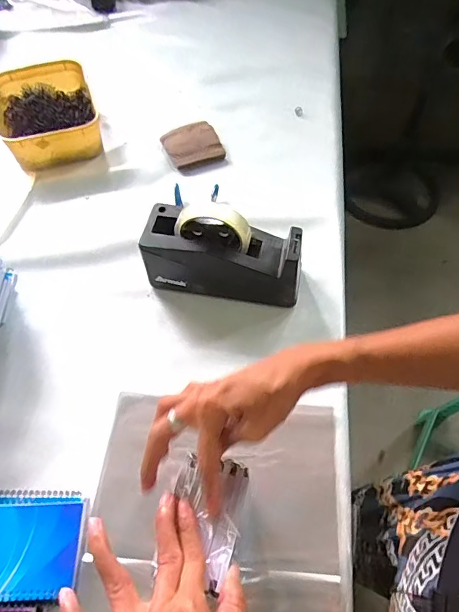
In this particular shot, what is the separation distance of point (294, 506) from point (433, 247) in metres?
1.581

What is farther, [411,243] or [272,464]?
[411,243]

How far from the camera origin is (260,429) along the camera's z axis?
1.089 ft

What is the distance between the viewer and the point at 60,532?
0.446 m

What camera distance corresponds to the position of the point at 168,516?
334mm

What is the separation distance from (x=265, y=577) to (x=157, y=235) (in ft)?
1.288

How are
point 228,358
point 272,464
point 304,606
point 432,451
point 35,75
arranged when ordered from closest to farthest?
point 304,606 < point 272,464 < point 228,358 < point 35,75 < point 432,451

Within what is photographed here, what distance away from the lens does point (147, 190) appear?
74.3 cm

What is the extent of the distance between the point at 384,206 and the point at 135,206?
4.764 ft

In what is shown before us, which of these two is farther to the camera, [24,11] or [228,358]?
[24,11]

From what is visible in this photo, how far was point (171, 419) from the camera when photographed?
35.2 centimetres

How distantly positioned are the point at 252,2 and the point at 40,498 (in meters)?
1.169

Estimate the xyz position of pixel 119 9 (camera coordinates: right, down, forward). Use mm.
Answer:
(-265, -717, 1080)

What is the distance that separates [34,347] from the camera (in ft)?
1.960

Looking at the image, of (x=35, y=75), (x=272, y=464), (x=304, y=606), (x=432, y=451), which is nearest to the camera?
(x=304, y=606)

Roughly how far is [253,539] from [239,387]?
216mm

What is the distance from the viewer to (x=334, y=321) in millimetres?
591

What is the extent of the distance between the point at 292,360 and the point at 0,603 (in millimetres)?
355

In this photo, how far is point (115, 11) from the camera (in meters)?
1.069

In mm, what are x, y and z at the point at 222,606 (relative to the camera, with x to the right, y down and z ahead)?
(-5, 202, 302)

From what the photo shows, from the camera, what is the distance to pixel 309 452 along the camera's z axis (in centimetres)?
49.1

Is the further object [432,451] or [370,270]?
[370,270]

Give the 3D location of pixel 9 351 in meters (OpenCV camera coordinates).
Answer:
(-0.286, 0.059, 0.587)
